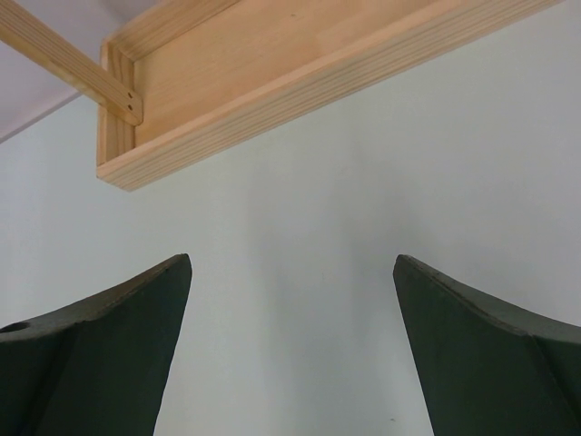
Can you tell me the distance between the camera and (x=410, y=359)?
284 mm

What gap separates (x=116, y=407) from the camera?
90 mm

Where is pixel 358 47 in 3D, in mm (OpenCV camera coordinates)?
(60, -163, 333)

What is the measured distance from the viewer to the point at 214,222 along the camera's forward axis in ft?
1.315

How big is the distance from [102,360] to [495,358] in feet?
0.294

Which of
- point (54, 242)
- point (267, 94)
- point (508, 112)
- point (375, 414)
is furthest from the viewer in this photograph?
point (54, 242)

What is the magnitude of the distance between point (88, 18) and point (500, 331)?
64.6cm

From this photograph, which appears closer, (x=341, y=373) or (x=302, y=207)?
(x=341, y=373)

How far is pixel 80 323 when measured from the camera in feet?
0.256

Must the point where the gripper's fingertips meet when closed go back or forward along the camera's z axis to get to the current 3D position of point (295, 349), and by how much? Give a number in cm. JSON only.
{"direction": "forward", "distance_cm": 17.4}

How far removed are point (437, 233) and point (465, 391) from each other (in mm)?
230

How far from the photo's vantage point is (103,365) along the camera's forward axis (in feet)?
0.273

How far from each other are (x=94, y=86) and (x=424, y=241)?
1.367ft

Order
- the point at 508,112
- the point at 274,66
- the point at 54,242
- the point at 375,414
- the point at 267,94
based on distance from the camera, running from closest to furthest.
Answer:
the point at 375,414
the point at 508,112
the point at 267,94
the point at 274,66
the point at 54,242

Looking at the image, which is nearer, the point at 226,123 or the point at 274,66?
the point at 226,123

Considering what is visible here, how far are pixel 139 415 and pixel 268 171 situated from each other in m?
0.311

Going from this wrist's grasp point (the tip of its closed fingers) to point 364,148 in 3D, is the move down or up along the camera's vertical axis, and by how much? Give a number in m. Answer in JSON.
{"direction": "up", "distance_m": 0.089}

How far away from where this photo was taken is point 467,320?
0.088 m

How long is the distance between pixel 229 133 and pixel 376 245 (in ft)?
0.681

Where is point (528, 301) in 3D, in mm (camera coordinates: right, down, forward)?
(176, 61, 264)

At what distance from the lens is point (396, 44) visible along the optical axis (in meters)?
0.332

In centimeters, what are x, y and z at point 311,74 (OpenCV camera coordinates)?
(1.7, -14.3, 34.8)

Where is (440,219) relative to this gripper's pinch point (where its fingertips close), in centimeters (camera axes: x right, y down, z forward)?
(12.8, -1.8, 15.7)

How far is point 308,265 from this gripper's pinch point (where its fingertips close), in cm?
19.4

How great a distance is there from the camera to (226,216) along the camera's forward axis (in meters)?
0.396

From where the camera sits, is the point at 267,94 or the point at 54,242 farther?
the point at 54,242

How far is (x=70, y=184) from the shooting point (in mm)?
529
